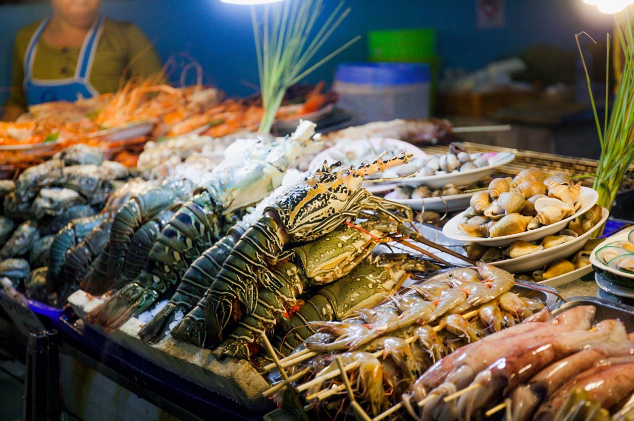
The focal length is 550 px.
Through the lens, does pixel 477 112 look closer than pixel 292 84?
No

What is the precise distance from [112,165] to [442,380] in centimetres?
305

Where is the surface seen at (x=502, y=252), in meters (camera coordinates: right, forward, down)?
(0.73, 2.18, 0.17)

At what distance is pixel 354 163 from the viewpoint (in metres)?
2.91

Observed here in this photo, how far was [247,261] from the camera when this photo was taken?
2066mm

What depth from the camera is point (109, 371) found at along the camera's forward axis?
2434 mm

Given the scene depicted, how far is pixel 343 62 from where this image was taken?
6.68 metres

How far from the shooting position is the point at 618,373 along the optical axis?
1282mm

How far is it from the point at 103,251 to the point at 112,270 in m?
0.11

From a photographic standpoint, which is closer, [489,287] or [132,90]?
[489,287]

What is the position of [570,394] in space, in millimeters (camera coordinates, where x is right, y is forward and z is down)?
(547, 1198, 399)

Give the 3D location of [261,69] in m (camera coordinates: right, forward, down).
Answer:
(-0.55, 5.45, -1.38)

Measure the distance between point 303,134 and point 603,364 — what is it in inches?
71.8

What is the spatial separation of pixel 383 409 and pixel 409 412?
108mm

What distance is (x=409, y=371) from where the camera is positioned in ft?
5.00

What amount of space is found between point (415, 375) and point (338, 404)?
227mm

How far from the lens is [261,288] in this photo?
2107 millimetres

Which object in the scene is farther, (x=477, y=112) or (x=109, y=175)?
(x=477, y=112)

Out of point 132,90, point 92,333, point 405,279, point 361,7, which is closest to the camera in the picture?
point 405,279

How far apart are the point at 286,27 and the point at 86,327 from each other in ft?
13.5

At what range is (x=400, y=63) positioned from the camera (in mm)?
5766

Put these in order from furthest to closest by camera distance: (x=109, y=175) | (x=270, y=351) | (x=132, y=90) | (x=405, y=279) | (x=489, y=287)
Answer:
(x=132, y=90) → (x=109, y=175) → (x=405, y=279) → (x=489, y=287) → (x=270, y=351)

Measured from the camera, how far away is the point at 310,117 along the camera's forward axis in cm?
491
